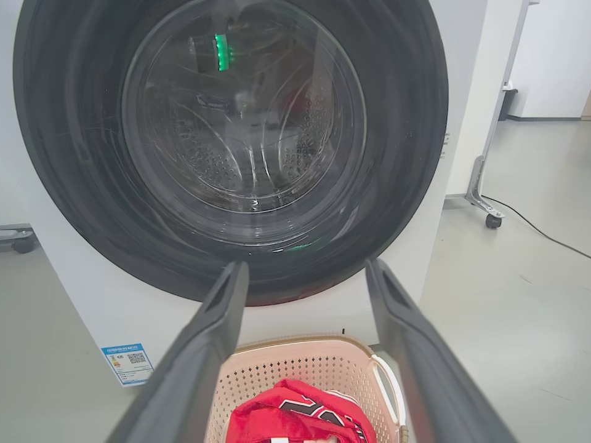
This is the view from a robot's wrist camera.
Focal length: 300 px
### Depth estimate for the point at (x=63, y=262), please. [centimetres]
41.7 centimetres.

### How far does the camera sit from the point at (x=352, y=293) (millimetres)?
525 millimetres.

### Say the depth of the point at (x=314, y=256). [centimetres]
42.8 centimetres.

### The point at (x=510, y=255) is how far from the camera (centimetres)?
92.2 centimetres.

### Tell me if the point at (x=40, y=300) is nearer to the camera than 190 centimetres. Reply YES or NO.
YES.

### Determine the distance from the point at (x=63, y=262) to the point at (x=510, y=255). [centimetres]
111.6 centimetres.

